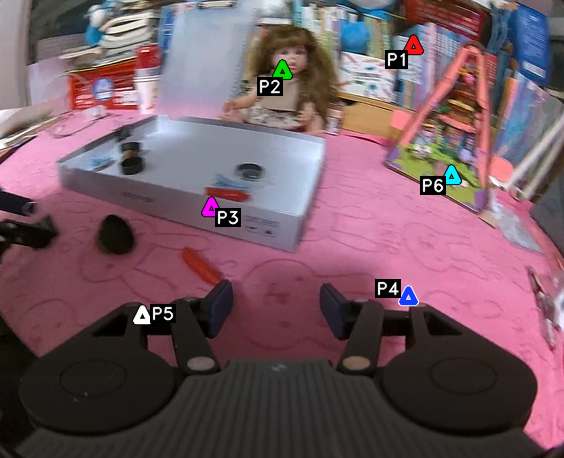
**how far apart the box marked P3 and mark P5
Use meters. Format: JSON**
{"estimate_m": 0.139}

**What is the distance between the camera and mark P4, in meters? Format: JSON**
{"estimate_m": 0.192}

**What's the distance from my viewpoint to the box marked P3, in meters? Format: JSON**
{"estimate_m": 0.209}

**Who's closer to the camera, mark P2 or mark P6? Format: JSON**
{"estimate": "mark P6"}

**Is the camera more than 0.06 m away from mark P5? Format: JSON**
{"estimate": true}

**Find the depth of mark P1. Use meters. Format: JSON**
{"estimate_m": 0.431}

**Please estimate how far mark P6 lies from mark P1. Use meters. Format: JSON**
{"estimate_m": 0.334}

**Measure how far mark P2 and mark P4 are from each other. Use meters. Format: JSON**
{"estimate_m": 0.457}

